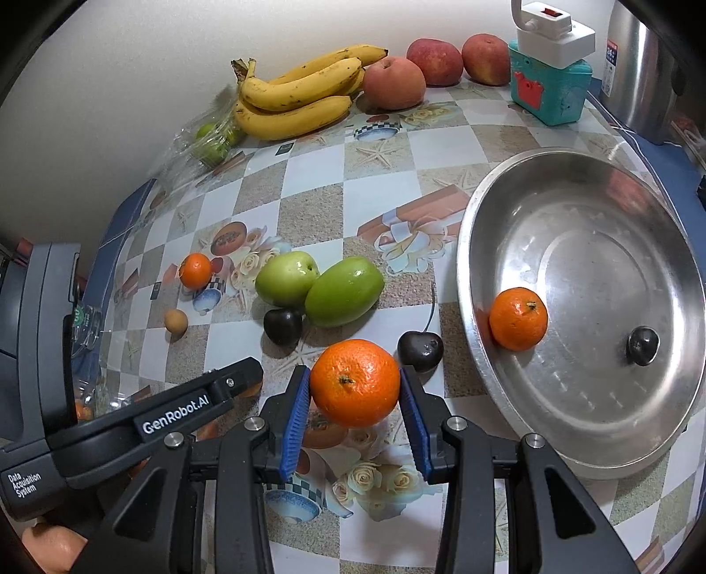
In camera coordinates, the dark cherry at x=420, y=351 has a depth of 0.148 m.
The steel bowl appears at a camera distance of 0.157 m.
The camera sees the mandarin at x=354, y=381 at a depth of 0.102 m.
The breadth of the mandarin at x=354, y=381 is about 0.038 m.
